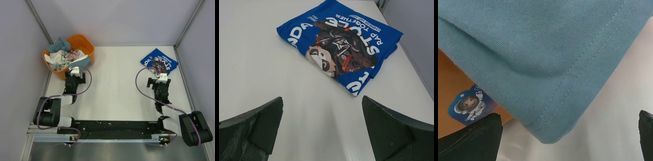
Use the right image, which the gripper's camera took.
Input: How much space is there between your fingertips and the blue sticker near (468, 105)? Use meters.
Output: 0.072 m
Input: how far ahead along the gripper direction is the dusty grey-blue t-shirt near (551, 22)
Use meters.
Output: 0.017 m
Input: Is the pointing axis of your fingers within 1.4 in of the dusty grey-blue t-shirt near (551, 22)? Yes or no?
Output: No
